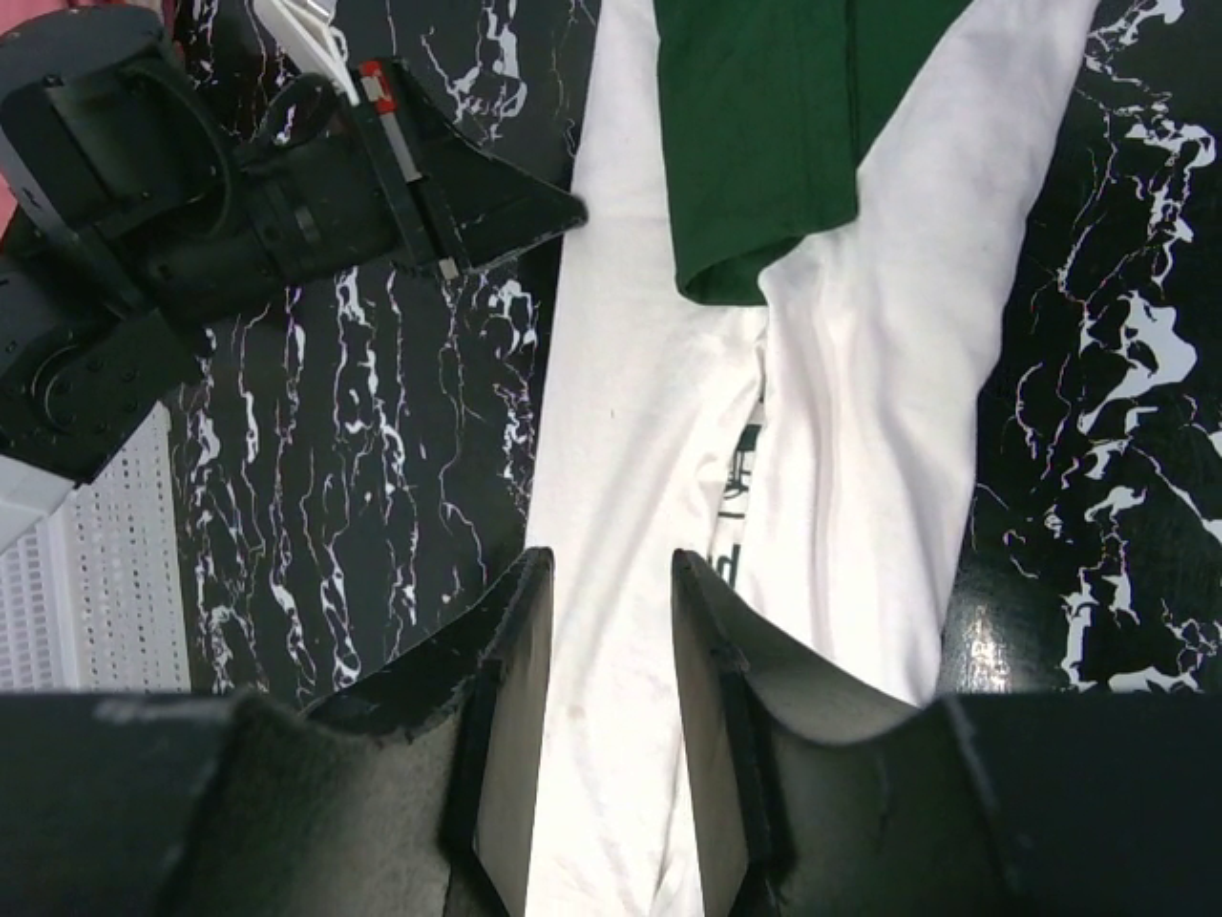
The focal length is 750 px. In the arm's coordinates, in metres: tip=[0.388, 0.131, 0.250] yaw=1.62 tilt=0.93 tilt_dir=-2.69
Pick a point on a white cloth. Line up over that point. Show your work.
White cloth: at (875, 329)
Where the gripper would land: (841, 491)
Error right in the picture: about 0.016 m
Error up in the picture: about 0.071 m
Picture right, in the arm's axes = (cos(yaw), sin(yaw)) = (cos(1.62), sin(1.62)) = (-0.049, 0.999)
Picture up, in the arm's axes = (-sin(yaw), cos(yaw)) = (-0.999, -0.049)
Move = error right * picture right + error up * picture up = 0.016 * (-0.049, 0.999) + 0.071 * (-0.999, -0.049) = (-0.072, 0.013) m
Target = tip + move = (0.388, 0.131) + (-0.072, 0.013) = (0.316, 0.144) m
Length of the move = sqrt((-0.072)^2 + 0.013^2) = 0.073 m
Already lined up (within 0.02 m)? 0.073 >= 0.02, so no
